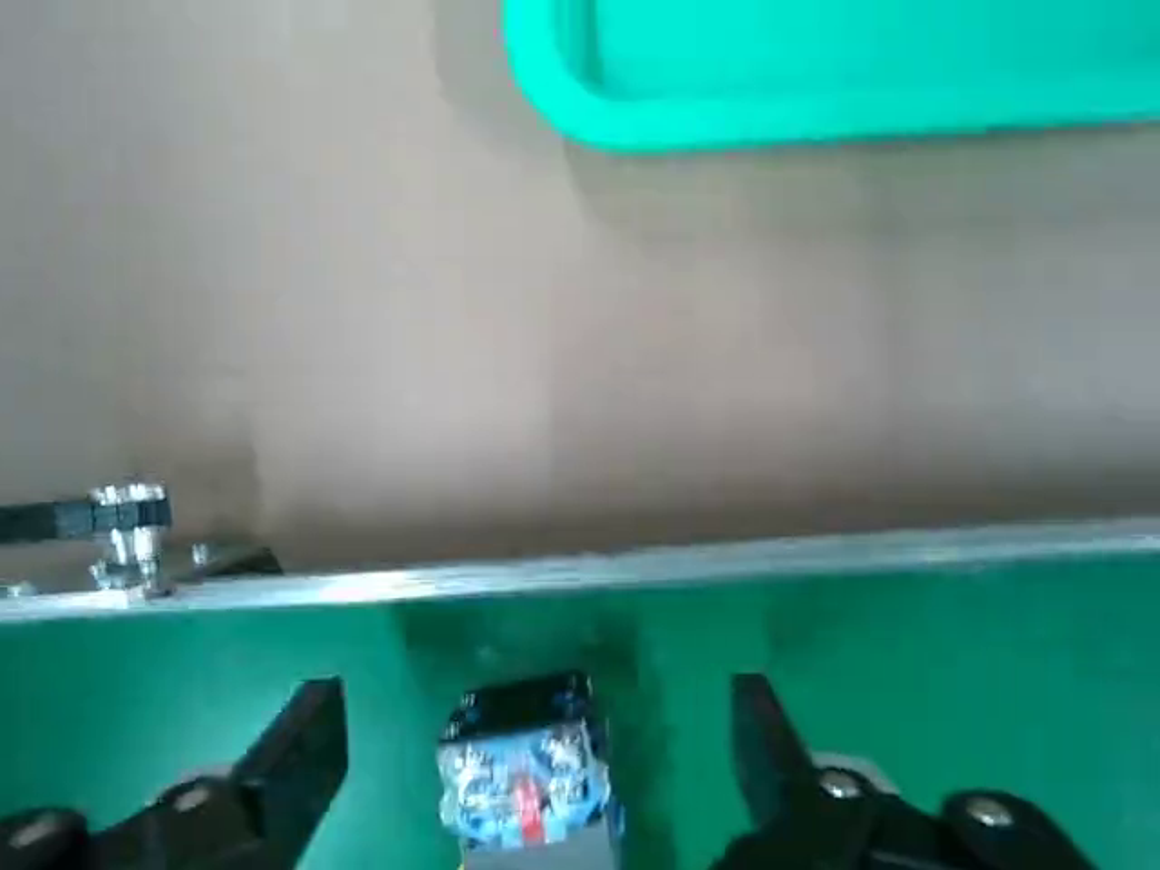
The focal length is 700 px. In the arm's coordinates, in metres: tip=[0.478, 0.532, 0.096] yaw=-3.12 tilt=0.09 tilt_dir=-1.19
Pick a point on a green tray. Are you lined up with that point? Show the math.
Green tray: at (626, 73)
Where the gripper would land: (553, 644)
Gap right in the picture ≈ 0.022 m
Gap up in the picture ≈ 0.175 m
Picture right, in the arm's axes = (cos(yaw), sin(yaw)) = (cos(-3.12), sin(-3.12)) = (-1.000, -0.022)
Picture up, in the arm's axes = (-sin(yaw), cos(yaw)) = (0.022, -1.000)
Move = gap right × picture right + gap up × picture up = 0.022 × (-1.000, -0.022) + 0.175 × (0.022, -1.000) = (-0.018, -0.175) m
Goal = tip + move = (0.478, 0.532) + (-0.018, -0.175) = (0.460, 0.357) m
Distance to move = √((-0.018)² + (-0.175)²) = 0.176 m
Lined up (within 0.02 m)? 0.176 ≥ 0.02, so no
